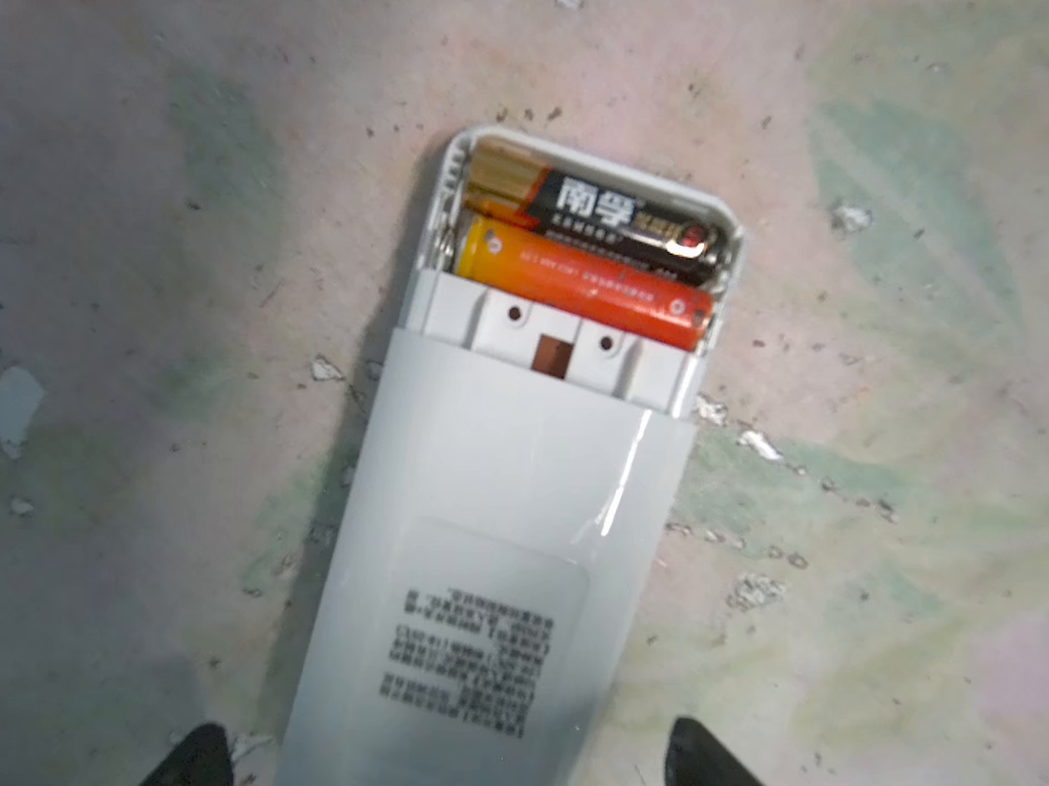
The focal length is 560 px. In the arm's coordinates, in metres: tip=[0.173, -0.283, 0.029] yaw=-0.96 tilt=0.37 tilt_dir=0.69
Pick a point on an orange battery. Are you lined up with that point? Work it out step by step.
Orange battery: pixel (510, 259)
Going straight down, the gripper lands at: (436, 737)
Gap right in the picture ≈ 0.013 m
Gap up in the picture ≈ 0.075 m
Picture right, in the arm's axes = (cos(yaw), sin(yaw)) = (cos(-0.96), sin(-0.96)) = (0.574, -0.819)
Picture up, in the arm's axes = (-sin(yaw), cos(yaw)) = (0.819, 0.574)
Move = gap right * picture right + gap up * picture up = 0.013 * (0.574, -0.819) + 0.075 * (0.819, 0.574) = (0.069, 0.032) m
Goal = tip + move = (0.173, -0.283) + (0.069, 0.032) = (0.242, -0.251) m
Length of the move = sqrt(0.069^2 + 0.032^2) = 0.076 m
Lined up (within 0.02 m)? 0.076 >= 0.02, so no
